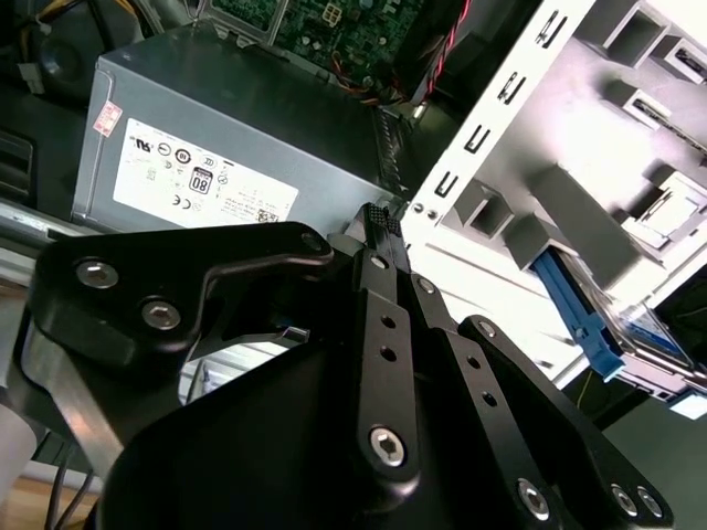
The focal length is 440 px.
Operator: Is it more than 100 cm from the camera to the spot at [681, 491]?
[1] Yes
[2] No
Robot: 1
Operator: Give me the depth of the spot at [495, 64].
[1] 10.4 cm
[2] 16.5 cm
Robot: 2
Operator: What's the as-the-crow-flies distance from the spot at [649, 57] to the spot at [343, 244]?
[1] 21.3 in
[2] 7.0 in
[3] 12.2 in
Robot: 3
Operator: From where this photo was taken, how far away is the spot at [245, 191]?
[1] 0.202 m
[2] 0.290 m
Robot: 1
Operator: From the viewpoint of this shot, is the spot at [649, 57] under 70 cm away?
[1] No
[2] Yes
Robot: 2
